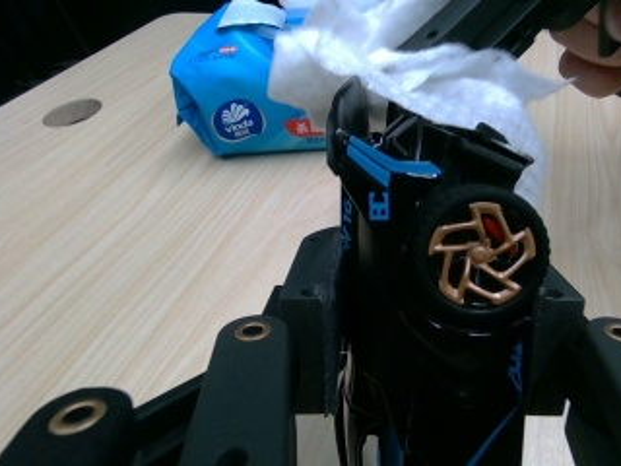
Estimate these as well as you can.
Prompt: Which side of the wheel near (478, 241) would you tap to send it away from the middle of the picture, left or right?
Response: Left

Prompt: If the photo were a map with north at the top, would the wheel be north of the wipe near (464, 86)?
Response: No

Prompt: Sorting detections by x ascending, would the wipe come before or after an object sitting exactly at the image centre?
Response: After

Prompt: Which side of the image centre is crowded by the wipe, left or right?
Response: Right

